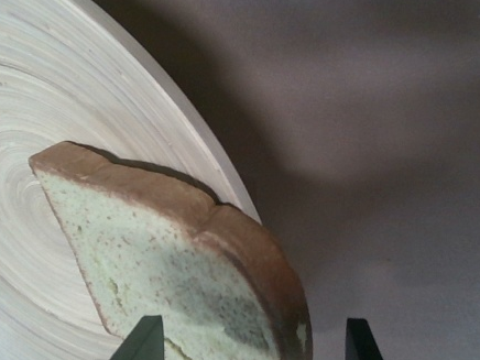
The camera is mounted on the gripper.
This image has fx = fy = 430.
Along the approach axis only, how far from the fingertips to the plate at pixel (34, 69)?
About 4.3 cm

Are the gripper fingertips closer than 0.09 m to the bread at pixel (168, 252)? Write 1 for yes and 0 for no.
1

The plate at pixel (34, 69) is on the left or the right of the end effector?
Left

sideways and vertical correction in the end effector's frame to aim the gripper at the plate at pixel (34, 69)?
10.4 cm to the left, 10.7 cm up

